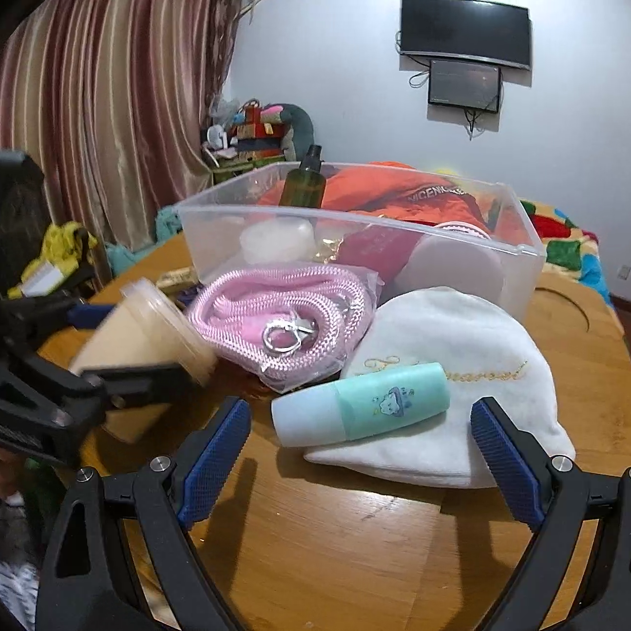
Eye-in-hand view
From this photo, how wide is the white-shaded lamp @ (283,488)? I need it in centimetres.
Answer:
Can't see any white-shaded lamp
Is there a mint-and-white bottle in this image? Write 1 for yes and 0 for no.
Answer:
1
